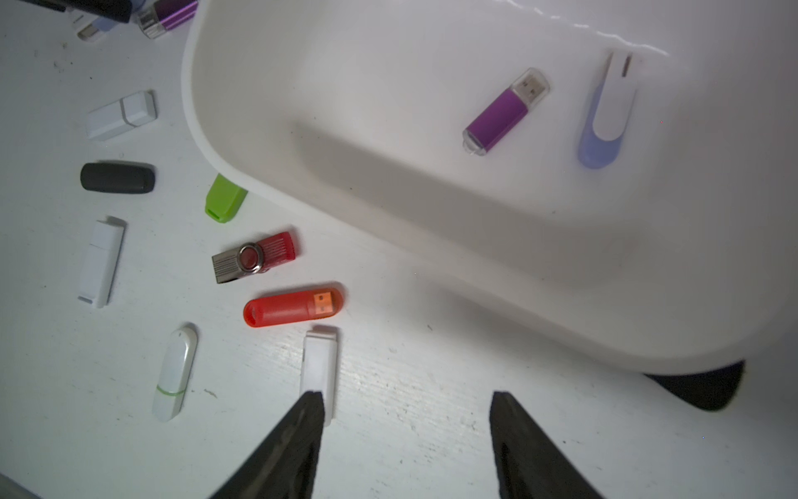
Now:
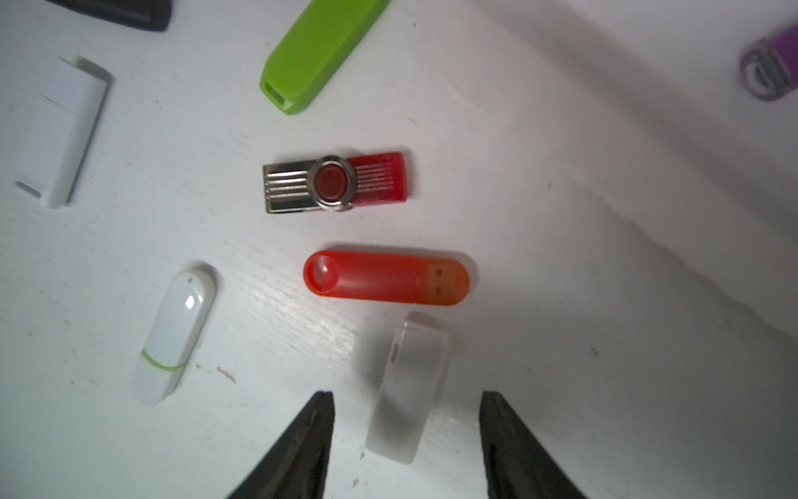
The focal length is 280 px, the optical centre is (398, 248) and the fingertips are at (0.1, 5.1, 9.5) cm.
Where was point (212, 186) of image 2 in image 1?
[187, 274]
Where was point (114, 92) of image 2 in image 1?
[128, 231]
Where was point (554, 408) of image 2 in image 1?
[413, 371]
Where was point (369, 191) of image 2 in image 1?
[273, 257]
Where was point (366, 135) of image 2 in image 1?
[269, 222]
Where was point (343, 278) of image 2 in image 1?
[267, 313]
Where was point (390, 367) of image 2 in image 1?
[303, 364]
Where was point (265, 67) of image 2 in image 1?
[206, 200]
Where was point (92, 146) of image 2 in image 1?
[118, 266]
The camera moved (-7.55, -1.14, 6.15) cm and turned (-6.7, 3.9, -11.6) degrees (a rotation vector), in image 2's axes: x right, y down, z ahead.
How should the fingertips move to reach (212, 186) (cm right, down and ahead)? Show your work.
Same point in image 1: (187, 274)
Lens distortion: small
With the camera's turn undone = (187, 274) rotated by (6.7, -3.9, 11.6) degrees = (157, 194)
Disparity in x = 157 − 212 = -55 px
Pixels from centre = 157 − 398 = -241 px
Depth = (focal length × move right − pixels from centre × move ahead) ÷ disparity = (280 × (-7.55) − (-241) × 6.15) ÷ (-55) = (-2114 − (-1482.15)) ÷ (-55) = -631.85 ÷ (-55) = 11.5 cm
Right of the camera ≈ -7.7 cm
Down from the camera ≈ -2.4 cm
Offset = (right, down, depth) − fingertips = (-7.7, -2.4, 11.5) − (0.1, 5.1, 9.5) = (-7.8, -7.5, 2.0) cm
If I closed now, would that point be between the fingertips? no
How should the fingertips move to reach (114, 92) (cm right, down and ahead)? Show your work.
Same point in image 1: (128, 231)
Lens distortion: small, but non-square pixels can throw off triangulation
Estimated depth ≈ 11.2 cm
Right of the camera ≈ -11.4 cm
Down from the camera ≈ -5.8 cm
Offset = (right, down, depth) − fingertips = (-11.4, -5.8, 11.2) − (0.1, 5.1, 9.5) = (-11.5, -10.9, 1.7) cm
If I closed now, would that point be between the fingertips? no
